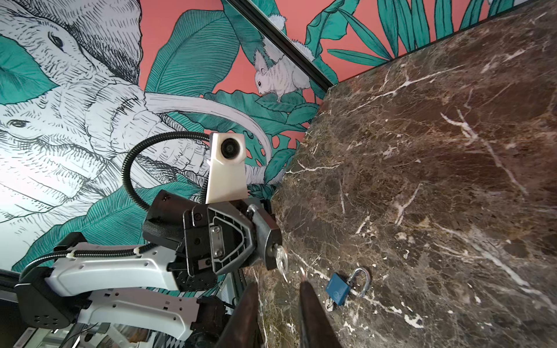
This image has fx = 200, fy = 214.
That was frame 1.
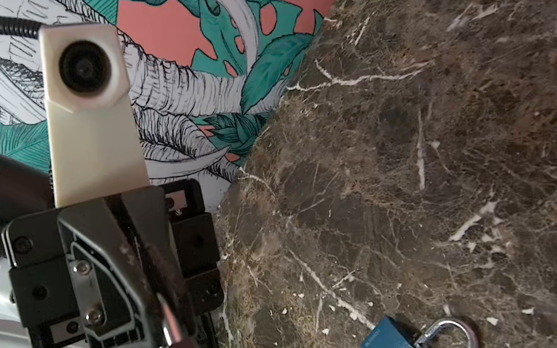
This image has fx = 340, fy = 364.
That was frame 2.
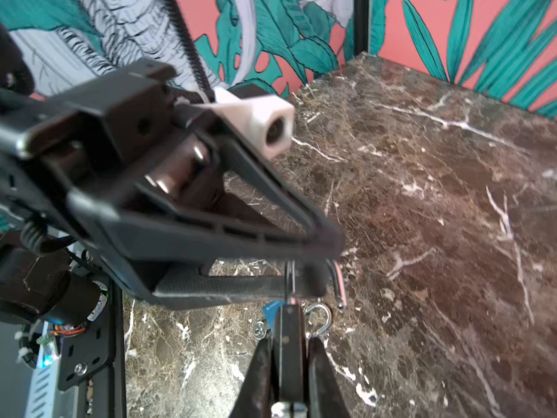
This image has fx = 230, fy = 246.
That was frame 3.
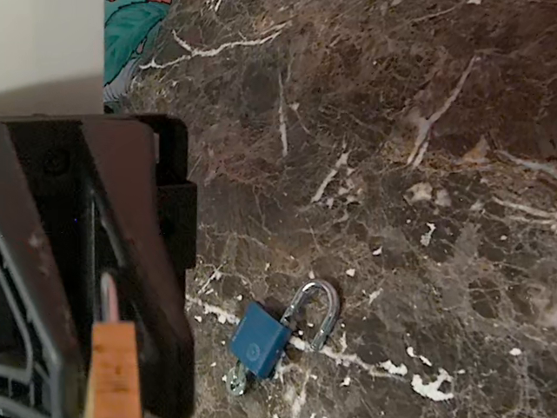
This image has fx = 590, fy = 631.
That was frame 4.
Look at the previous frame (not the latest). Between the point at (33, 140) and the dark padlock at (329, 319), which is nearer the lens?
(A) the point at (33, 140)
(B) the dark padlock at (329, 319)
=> A
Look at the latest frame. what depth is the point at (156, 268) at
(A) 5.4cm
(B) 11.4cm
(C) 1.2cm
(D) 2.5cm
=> B
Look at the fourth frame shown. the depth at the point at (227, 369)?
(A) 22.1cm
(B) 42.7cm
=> B
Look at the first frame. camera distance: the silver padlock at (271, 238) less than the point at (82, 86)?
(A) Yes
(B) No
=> A
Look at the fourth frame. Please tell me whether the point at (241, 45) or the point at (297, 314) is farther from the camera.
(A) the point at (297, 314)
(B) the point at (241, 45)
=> B
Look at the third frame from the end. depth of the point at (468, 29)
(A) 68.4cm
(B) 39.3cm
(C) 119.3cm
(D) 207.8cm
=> B
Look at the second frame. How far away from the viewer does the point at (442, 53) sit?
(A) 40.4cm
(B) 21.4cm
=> A
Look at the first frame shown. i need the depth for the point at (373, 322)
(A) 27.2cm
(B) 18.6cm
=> A
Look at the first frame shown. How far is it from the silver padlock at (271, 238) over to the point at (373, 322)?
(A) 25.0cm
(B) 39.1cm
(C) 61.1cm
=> A
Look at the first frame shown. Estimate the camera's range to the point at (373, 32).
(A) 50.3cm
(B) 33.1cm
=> A
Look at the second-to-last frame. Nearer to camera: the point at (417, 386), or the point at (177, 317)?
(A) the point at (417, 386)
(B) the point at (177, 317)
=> A
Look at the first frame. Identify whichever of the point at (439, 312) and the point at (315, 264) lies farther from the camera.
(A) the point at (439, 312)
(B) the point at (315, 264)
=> B
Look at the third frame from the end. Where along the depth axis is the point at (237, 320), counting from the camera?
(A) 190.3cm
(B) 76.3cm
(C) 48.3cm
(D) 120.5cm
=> C
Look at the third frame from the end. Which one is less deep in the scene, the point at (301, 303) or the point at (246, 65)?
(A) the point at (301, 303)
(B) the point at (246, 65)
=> A
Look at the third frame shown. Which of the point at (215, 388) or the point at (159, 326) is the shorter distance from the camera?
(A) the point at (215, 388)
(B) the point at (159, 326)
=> A
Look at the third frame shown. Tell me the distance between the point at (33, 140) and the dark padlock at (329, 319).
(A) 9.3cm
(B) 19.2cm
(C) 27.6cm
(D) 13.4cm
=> C
